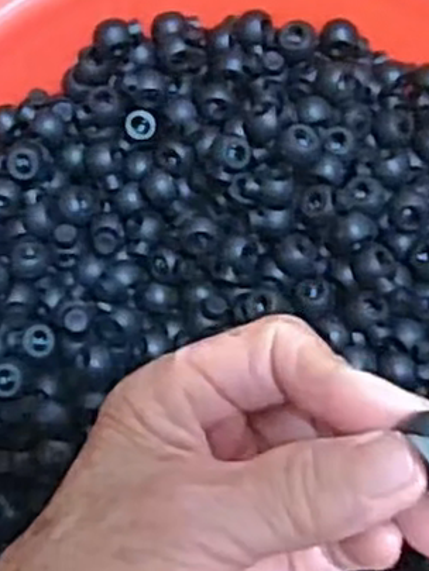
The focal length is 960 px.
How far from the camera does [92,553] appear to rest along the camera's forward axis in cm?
22.4

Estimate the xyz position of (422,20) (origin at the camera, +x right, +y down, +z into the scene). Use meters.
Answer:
(0.094, -0.120, 0.428)

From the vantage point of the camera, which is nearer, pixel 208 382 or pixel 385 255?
pixel 208 382

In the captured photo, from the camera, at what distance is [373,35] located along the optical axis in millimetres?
440

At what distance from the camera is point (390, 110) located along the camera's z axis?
43.5 cm

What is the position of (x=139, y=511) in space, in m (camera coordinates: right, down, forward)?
(-0.018, 0.051, 0.225)

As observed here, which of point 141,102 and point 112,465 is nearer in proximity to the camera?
point 112,465

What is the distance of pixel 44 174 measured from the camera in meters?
0.423

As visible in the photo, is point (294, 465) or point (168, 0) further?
point (168, 0)

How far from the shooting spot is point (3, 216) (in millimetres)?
421

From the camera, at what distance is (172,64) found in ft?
1.393

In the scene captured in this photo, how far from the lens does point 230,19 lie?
435 millimetres

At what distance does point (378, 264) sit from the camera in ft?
1.343

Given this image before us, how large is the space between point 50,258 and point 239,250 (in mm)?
84

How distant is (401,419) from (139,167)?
223 millimetres

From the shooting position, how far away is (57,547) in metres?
0.228

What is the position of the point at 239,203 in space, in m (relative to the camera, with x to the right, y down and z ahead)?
(0.011, -0.036, 0.419)

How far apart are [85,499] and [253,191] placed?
8.27 inches

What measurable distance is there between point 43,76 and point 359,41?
147mm

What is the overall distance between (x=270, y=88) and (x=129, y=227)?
0.090 meters

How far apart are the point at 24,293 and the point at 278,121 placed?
0.435 feet
